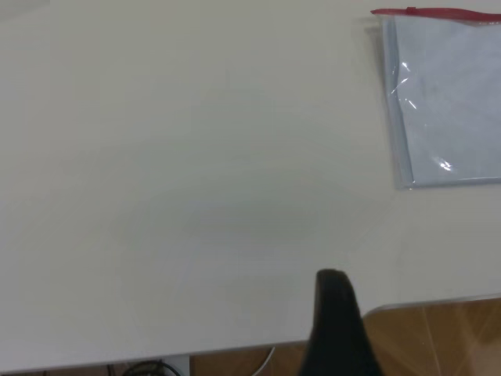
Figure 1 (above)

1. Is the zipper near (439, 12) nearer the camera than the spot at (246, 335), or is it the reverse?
the spot at (246, 335)
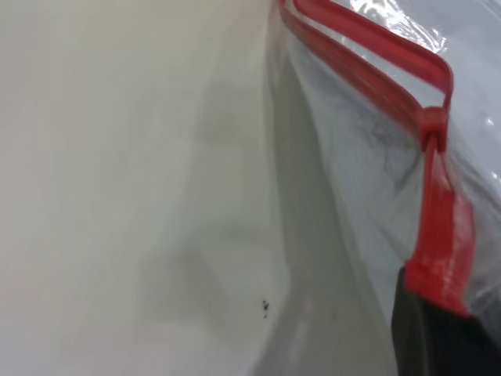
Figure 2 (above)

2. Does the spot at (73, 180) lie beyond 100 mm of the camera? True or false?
true
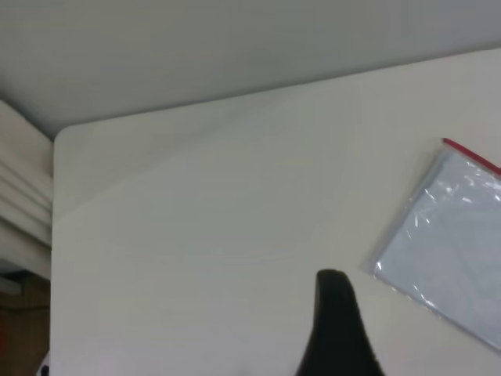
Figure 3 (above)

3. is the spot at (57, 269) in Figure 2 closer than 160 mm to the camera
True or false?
false
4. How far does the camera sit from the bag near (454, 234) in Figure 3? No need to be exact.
691 mm
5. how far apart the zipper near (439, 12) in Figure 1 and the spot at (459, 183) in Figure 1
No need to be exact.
230 mm
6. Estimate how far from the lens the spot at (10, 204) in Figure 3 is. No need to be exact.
736 mm
